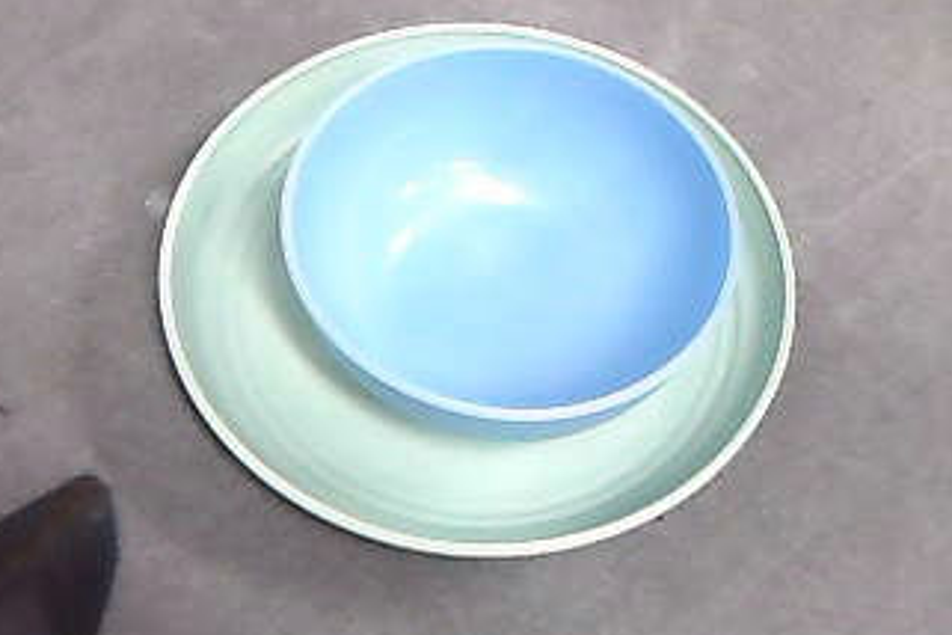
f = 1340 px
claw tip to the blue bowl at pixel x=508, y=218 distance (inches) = 13.5
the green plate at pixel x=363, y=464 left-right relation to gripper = left
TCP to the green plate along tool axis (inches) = 9.6
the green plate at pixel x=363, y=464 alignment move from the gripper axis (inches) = left by 3.1 / down by 5.9
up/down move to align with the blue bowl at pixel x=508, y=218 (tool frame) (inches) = down by 4.0
